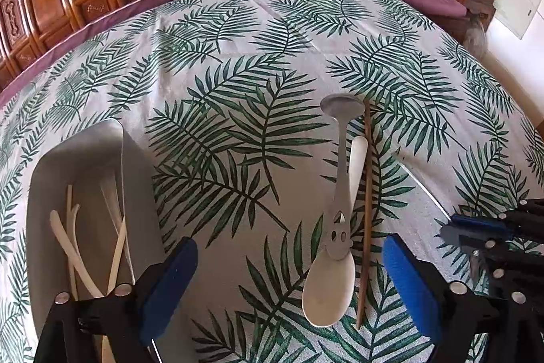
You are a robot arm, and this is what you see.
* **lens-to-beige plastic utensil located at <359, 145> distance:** 0.201 meters
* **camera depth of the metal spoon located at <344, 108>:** 0.233 meters
